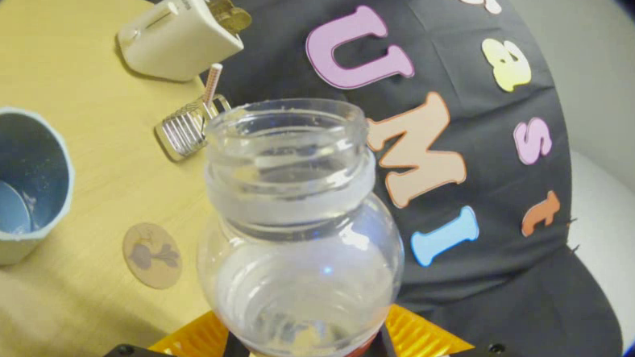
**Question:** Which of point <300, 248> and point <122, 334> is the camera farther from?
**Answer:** point <122, 334>

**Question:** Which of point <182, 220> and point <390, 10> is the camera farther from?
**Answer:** point <390, 10>

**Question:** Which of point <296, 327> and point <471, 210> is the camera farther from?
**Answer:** point <471, 210>

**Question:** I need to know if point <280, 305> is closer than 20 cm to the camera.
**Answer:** yes

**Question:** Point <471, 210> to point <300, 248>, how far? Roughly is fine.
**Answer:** 100 cm

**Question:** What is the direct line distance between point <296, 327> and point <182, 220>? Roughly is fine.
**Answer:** 31 cm

